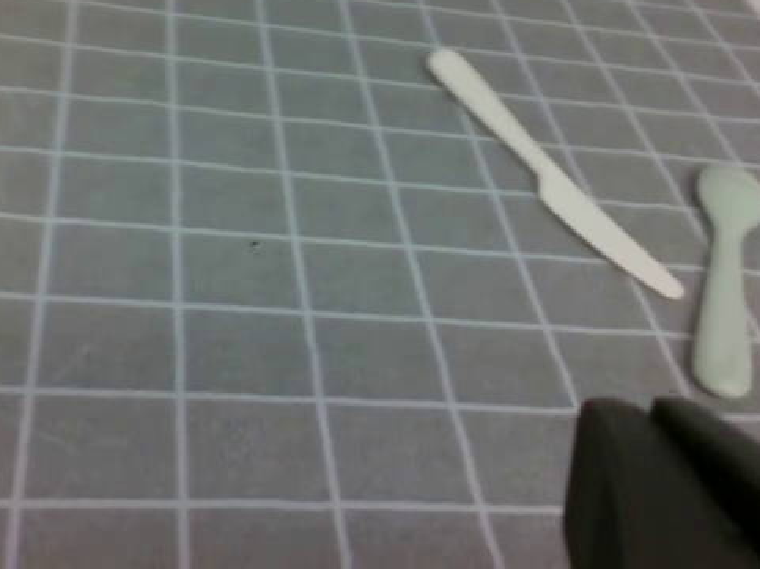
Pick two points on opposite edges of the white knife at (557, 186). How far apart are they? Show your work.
Physical size ≈ 17.4 cm
Edge pixels: (430, 54), (661, 294)
Size in pixels = √((661 - 430)² + (294 - 54)²) = 333 px
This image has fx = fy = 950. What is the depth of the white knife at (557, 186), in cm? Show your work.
Distance = focal length · physical size / size in pixels = 950 · 17.4 / 333 = 49.6 cm
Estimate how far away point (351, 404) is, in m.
0.352
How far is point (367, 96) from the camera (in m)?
0.492
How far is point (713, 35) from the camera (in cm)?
64.7
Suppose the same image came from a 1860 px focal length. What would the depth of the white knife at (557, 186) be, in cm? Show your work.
Distance = focal length · physical size / size in pixels = 1860 · 17.4 / 333 = 97.2 cm
